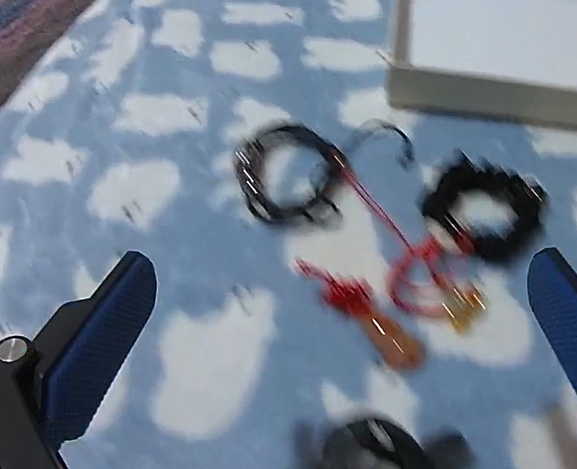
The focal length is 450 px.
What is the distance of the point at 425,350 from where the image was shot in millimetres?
201

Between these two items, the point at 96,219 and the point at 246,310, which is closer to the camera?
the point at 246,310

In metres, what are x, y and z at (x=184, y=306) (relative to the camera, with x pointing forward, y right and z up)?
(0.224, -0.052, -0.037)

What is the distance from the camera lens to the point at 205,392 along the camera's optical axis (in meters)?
0.20

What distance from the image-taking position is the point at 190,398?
0.646ft

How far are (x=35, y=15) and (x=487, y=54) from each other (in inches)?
41.53

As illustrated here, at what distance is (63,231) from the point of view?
0.25 m

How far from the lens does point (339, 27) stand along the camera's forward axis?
1.165ft

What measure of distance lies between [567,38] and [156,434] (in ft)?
1.43

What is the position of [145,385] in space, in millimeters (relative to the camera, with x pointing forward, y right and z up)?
(201, -67, -74)

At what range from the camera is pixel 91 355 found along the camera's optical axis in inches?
3.42

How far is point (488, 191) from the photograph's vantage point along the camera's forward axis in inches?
9.56

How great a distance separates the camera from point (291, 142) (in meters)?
0.28

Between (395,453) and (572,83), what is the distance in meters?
0.31

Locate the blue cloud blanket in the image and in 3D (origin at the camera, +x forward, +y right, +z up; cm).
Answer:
[119,138], at (29.6, -11.8, 6.1)

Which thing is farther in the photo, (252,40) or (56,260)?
(252,40)

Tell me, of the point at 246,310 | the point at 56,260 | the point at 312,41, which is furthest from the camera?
the point at 312,41

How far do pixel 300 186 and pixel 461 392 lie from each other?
0.14 meters

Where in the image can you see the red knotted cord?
(398, 296)
